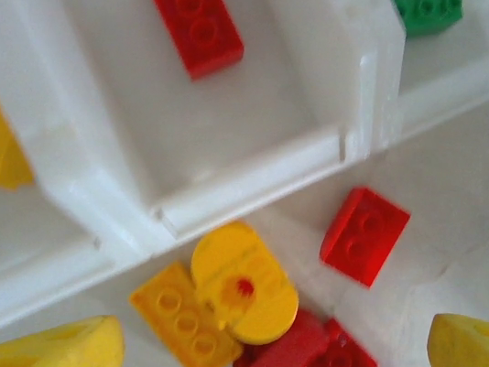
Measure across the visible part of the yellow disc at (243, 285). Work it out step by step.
True size ≈ 4.0 cm
Edge pixels: (212, 309), (276, 261)
Size in pixels = √((276 − 212)² + (309 − 261)²) = 80 px
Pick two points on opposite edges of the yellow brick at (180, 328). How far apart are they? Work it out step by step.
True size ≈ 3.1 cm
Edge pixels: (163, 341), (207, 309)
Size in pixels = √((207 − 163)² + (341 − 309)²) = 54 px
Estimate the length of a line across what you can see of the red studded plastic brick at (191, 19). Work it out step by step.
True size ≈ 3.1 cm
Edge pixels: (169, 30), (223, 4)
Size in pixels = √((223 − 169)² + (30 − 4)²) = 60 px
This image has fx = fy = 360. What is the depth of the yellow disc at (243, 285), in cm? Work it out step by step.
Depth = focal length × true size / size in pixels = 360 × 4.0 / 80 = 18.0 cm
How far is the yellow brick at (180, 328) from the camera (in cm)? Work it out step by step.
Depth = focal length × true size / size in pixels = 360 × 3.1 / 54 = 20.7 cm
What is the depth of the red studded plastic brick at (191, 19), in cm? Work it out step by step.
Depth = focal length × true size / size in pixels = 360 × 3.1 / 60 = 18.6 cm
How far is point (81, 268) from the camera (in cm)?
16.4
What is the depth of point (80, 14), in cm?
19.2
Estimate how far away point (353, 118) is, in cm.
16.2
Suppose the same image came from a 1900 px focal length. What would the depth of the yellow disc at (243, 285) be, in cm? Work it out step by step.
Depth = focal length × true size / size in pixels = 1900 × 4.0 / 80 = 95.0 cm
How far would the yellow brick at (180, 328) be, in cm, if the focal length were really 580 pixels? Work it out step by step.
Depth = focal length × true size / size in pixels = 580 × 3.1 / 54 = 33.3 cm
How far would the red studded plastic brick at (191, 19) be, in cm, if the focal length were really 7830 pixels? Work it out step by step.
Depth = focal length × true size / size in pixels = 7830 × 3.1 / 60 = 404.6 cm
